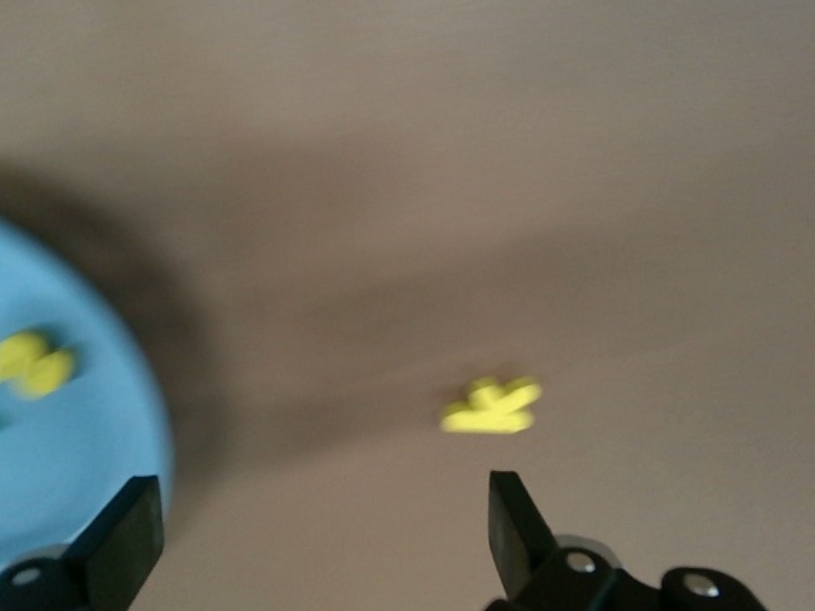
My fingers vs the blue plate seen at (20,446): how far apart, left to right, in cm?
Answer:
For the blue plate seen at (20,446): 12.2 cm to the left.
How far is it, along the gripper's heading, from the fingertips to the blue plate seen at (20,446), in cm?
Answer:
Around 4.7 cm forward.
